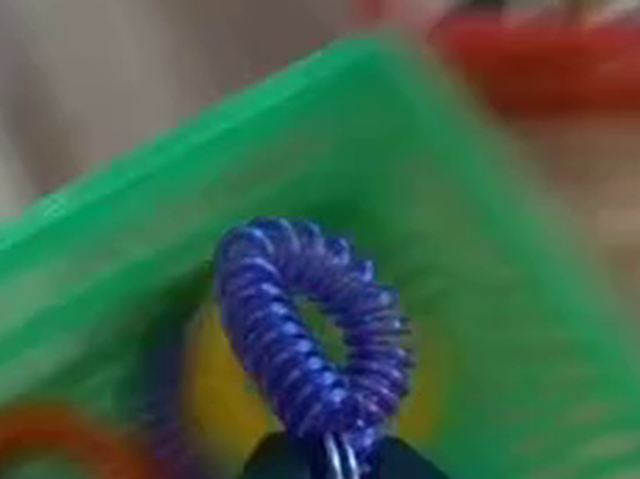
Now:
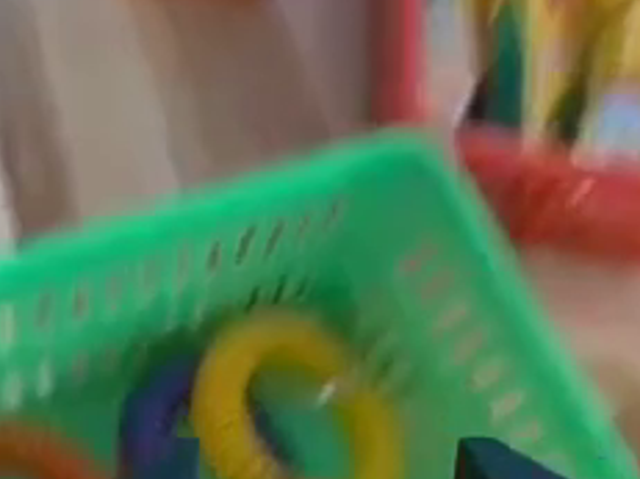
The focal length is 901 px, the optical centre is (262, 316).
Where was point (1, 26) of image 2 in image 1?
out of view
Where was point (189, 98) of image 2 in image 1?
[182, 27]
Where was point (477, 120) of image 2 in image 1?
out of view
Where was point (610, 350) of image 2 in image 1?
out of view
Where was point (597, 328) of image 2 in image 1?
out of view
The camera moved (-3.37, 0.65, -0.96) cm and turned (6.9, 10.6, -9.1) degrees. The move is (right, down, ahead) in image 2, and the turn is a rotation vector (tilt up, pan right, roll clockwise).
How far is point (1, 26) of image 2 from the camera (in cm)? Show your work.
In image 1: out of view, so can't triangulate
Depth by eye ≈ 23.4 cm
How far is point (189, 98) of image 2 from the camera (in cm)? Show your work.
In image 1: (182, 27)
Lens distortion: small
Corrected for the turn = (182, 27) rotated by (-6.9, -10.6, 9.1) degrees = (54, 114)
Disparity in x = 54 − 189 = -135 px
Pixels from centre = 54 − 262 = -208 px
Depth = (focal length × move right − pixels from centre × move ahead) / disparity = (901 × (-3.37) − (-208) × (-0.96)) / (-135) = (-3036.37 − 199.68) / (-135) = -3236.05 / (-135) = 24.0 cm
